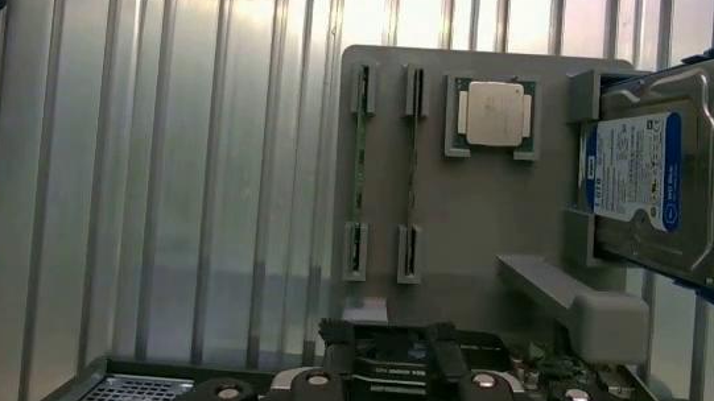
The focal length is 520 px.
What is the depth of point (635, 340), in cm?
22.5
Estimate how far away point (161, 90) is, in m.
0.368
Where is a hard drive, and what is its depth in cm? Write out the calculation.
Pixel: (675, 184)
Edge pixels: (674, 278), (680, 67)
Size in pixels = √((680 - 674)² + (278 - 67)²) = 211 px
Real size ≈ 10.2 cm
Depth = focal length × real size / size in pixels = 520 × 10.2 / 211 = 25.1 cm
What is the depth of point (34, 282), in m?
0.361
